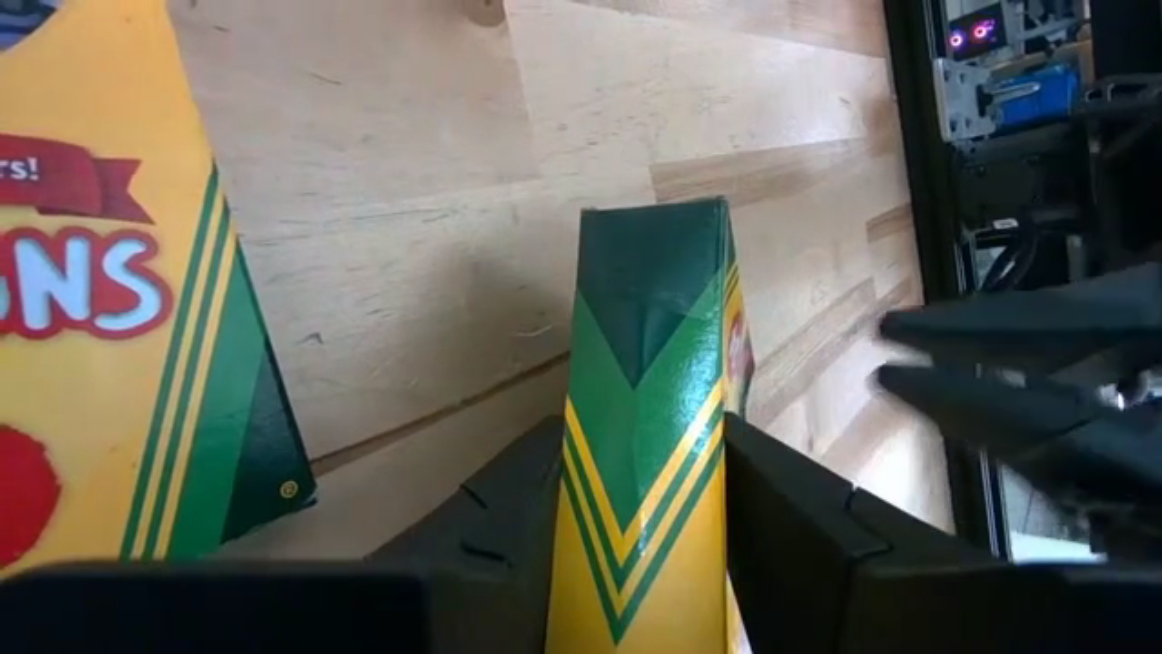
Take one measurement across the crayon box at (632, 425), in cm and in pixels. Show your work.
Real span ≈ 2.4 cm
Opposite edges: (566, 424), (724, 427)
Span in pixels = √((724 − 566)² + (427 − 424)²) = 158 px
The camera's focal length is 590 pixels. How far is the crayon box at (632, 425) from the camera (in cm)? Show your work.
Depth = focal length × real span / span in pixels = 590 × 2.4 / 158 = 9.0 cm
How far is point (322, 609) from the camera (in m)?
0.035
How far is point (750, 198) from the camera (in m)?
0.216
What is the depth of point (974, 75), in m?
0.391
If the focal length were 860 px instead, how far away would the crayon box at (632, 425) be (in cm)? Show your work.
Depth = focal length × real span / span in pixels = 860 × 2.4 / 158 = 13.1 cm
